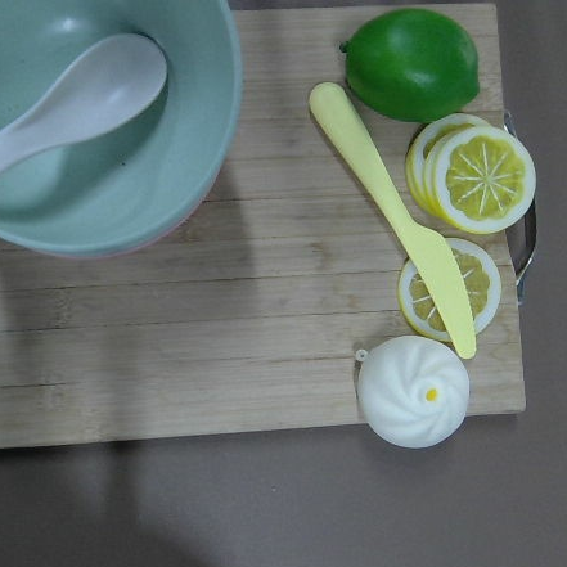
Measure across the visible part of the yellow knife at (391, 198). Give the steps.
Actual size: about 16.6 cm
Endpoints: (322, 83), (475, 336)
Size in pixels = sqrt((475 - 322)^2 + (336 - 83)^2) = 296 px
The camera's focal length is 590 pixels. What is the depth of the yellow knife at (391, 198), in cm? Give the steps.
Depth = focal length * actual size / size in pixels = 590 * 16.6 / 296 = 33.1 cm
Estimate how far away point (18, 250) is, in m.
0.330
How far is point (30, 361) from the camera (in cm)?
32.9
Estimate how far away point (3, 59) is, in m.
0.267
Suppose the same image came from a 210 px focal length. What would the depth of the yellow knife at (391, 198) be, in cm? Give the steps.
Depth = focal length * actual size / size in pixels = 210 * 16.6 / 296 = 11.8 cm
